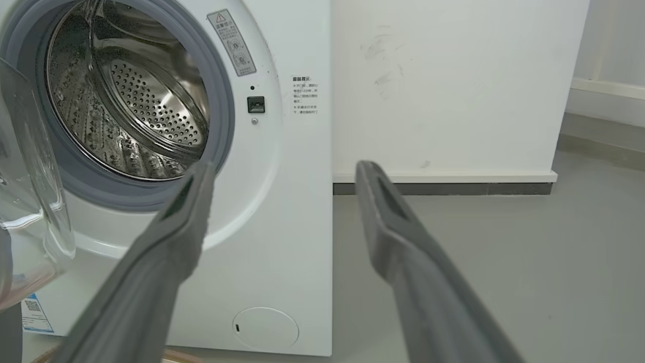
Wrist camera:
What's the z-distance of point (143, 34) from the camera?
Roughly 728 mm.

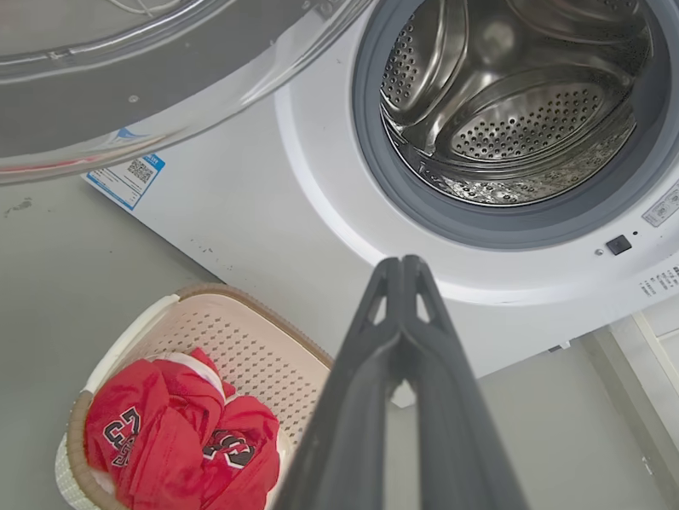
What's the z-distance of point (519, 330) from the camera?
Roughly 538 mm.

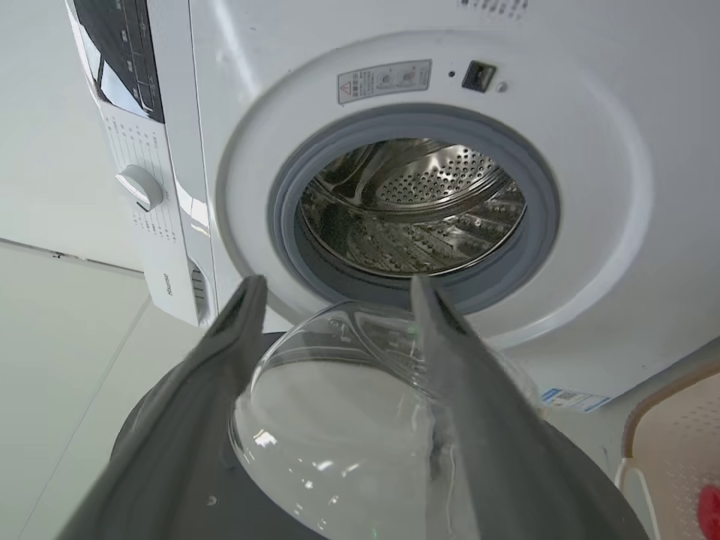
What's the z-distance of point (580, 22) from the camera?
Roughly 262 mm.

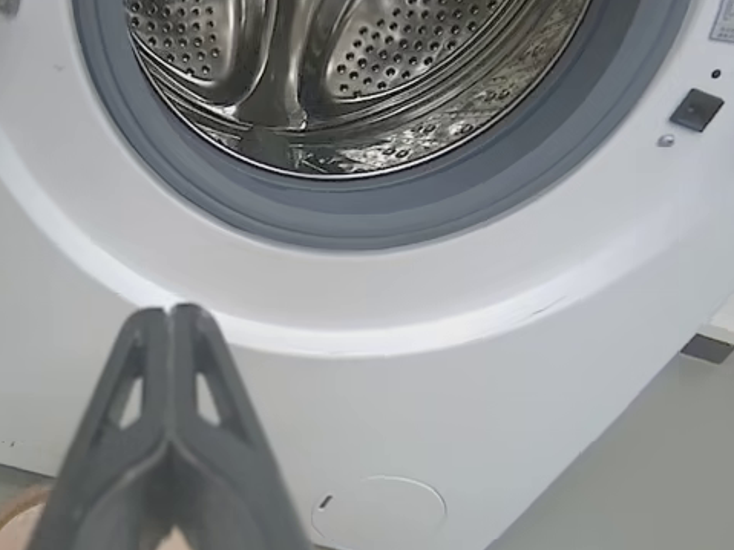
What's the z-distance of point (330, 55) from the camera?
Roughly 846 mm.

